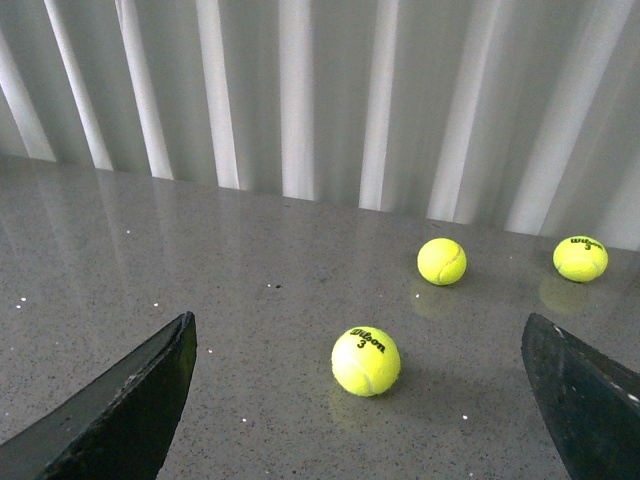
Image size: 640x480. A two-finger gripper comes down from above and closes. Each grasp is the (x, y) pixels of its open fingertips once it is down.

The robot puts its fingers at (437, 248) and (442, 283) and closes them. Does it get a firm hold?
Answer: Yes

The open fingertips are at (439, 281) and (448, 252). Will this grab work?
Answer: Yes

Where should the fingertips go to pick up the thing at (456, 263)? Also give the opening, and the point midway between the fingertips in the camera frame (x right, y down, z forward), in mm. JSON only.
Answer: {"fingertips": [[412, 258], [471, 270]], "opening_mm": 82, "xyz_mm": [171, 26, 559]}

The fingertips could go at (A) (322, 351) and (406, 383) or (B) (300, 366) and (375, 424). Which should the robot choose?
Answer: A

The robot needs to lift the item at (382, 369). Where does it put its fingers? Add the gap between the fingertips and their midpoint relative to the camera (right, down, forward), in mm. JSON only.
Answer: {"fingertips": [[321, 355], [410, 372]], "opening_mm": 87, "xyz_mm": [45, 115, 391]}

